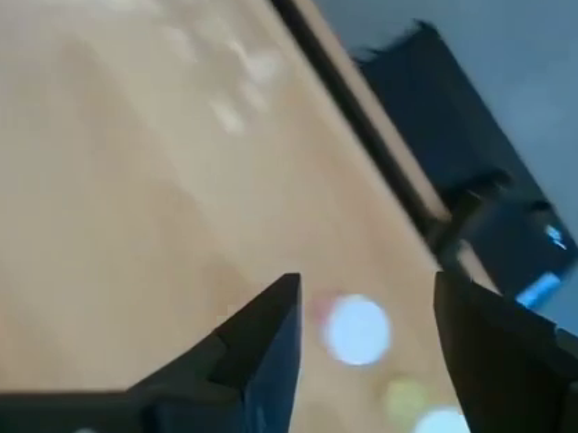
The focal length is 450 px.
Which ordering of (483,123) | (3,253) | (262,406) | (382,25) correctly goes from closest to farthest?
(262,406)
(3,253)
(483,123)
(382,25)

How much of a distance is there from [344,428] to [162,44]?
223 millimetres

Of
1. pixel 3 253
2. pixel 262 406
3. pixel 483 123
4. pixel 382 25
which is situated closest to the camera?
pixel 262 406

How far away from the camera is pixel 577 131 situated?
3.963 feet

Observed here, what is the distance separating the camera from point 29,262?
9.10 inches

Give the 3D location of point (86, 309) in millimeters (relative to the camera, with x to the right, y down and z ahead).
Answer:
(-100, 46, 231)

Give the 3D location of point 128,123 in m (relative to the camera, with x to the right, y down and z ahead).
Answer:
(-0.081, -0.048, 0.238)

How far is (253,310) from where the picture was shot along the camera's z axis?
0.09 meters

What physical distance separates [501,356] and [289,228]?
17.2cm

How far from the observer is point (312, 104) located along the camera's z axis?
9.60 inches

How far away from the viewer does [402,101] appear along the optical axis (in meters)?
0.65

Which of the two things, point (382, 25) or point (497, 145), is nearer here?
point (497, 145)

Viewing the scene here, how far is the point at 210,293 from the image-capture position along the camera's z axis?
23.5 cm

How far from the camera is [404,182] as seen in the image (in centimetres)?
27.0

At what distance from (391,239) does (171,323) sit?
0.402 ft

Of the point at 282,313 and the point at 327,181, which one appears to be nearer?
the point at 282,313

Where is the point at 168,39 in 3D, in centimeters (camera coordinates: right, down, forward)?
(-6.2, -9.3, 24.2)

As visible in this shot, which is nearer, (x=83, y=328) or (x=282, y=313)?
(x=282, y=313)

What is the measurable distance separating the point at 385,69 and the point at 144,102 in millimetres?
488

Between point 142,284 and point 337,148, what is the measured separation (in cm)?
12.3

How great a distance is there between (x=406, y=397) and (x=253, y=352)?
0.20 metres

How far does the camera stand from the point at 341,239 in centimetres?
24.1

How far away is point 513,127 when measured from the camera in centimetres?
119.3
